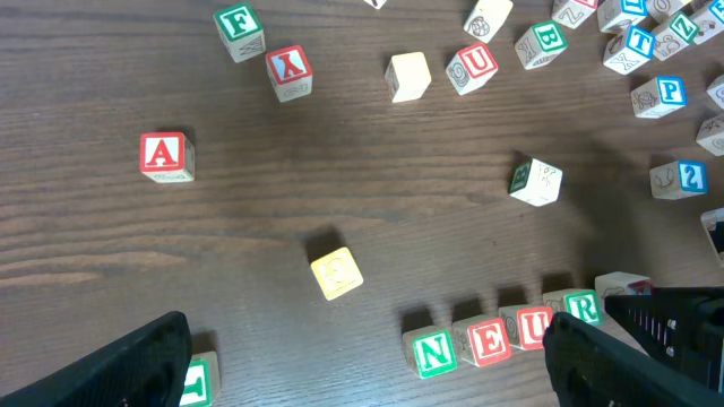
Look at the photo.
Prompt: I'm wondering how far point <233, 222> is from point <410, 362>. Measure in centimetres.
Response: roughly 17.9cm

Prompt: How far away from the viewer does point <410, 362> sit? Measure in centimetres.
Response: roughly 28.8cm

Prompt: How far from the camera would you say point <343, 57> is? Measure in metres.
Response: roughly 0.340m

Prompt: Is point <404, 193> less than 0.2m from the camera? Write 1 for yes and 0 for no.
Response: 0

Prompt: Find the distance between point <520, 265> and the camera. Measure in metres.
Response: roughly 0.328m

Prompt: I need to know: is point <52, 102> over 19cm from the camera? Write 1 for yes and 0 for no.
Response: 1

